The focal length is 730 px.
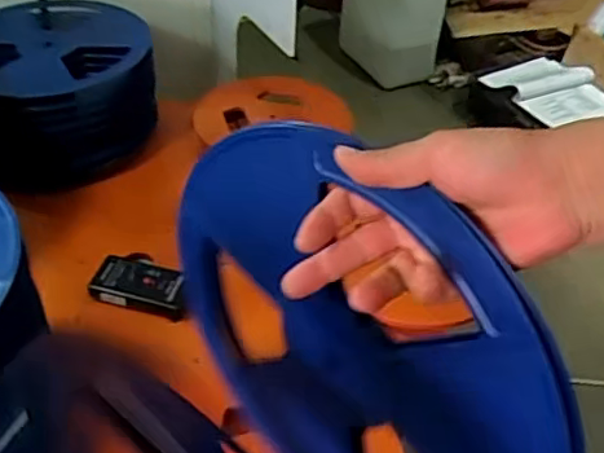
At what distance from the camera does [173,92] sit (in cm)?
143.0

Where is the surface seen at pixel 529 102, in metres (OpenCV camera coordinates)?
(0.599, -0.325, 1.921)

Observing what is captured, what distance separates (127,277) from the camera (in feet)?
3.091

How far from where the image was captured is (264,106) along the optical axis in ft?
4.023

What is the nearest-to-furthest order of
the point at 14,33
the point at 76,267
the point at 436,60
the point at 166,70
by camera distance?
the point at 76,267 < the point at 14,33 < the point at 166,70 < the point at 436,60

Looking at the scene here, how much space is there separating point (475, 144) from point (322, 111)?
3.108 feet

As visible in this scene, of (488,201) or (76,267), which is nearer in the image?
(488,201)

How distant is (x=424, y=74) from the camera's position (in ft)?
7.023

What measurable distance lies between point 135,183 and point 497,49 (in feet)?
4.399

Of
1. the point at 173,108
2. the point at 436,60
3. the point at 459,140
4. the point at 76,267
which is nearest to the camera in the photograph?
the point at 459,140

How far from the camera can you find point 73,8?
1173mm

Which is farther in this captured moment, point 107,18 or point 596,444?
point 596,444

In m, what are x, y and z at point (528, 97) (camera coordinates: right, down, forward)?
(0.594, -0.338, 1.914)

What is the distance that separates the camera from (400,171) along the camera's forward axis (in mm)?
367

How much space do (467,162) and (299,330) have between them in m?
0.196

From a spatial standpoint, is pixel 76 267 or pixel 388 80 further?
pixel 388 80

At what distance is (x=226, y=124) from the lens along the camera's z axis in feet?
3.903

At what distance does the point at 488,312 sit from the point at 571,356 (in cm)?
116.2

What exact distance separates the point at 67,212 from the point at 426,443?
0.787 m

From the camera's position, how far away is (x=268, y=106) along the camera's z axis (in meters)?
1.226

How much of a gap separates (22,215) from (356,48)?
1.296 m

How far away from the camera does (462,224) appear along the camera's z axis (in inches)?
14.53

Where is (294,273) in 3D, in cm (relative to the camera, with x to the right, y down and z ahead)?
(-0.4, 2.7, 41.2)
